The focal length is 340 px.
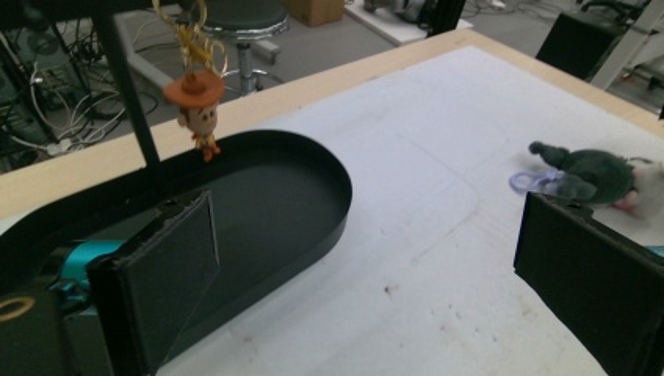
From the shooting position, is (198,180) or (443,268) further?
(198,180)

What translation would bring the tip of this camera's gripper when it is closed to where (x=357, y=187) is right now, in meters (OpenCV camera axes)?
(0.018, -0.006, 0.240)

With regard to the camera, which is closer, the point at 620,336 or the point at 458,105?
the point at 620,336

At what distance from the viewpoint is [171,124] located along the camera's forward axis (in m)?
0.41

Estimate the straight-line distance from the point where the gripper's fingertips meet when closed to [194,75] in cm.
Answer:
17.2

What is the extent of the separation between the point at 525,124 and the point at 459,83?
0.391 feet

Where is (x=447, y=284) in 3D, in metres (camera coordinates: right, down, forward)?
(0.099, 0.083, 0.286)

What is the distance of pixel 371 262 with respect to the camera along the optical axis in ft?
0.96

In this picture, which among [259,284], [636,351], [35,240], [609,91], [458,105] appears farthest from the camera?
[609,91]

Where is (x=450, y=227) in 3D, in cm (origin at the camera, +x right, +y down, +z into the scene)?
(11.6, 4.0, 32.9)

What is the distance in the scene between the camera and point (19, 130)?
1.14 m

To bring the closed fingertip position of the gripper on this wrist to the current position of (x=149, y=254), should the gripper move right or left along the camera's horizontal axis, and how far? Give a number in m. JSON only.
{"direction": "left", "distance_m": 0.044}

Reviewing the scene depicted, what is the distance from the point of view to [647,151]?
458 mm

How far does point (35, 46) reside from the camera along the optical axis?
118.8 cm

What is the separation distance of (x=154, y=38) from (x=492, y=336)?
84.54 inches

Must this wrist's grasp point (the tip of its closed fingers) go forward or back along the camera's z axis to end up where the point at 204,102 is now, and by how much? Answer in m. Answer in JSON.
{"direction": "forward", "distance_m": 0.113}

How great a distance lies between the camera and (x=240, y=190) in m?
0.33

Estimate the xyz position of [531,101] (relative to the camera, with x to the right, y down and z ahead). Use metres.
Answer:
(0.312, -0.133, 0.522)

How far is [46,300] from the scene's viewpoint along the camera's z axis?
5.6cm

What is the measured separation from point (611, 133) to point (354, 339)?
1.595 ft

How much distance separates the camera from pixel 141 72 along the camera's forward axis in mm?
1462

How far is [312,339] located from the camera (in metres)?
0.24

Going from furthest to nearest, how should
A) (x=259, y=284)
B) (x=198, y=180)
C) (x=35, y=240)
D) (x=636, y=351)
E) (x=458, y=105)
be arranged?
(x=458, y=105) → (x=198, y=180) → (x=35, y=240) → (x=259, y=284) → (x=636, y=351)

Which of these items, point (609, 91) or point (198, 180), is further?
point (609, 91)

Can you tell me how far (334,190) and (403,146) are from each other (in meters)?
0.12

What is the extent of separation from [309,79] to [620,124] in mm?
473

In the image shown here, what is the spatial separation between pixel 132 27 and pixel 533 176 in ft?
7.32
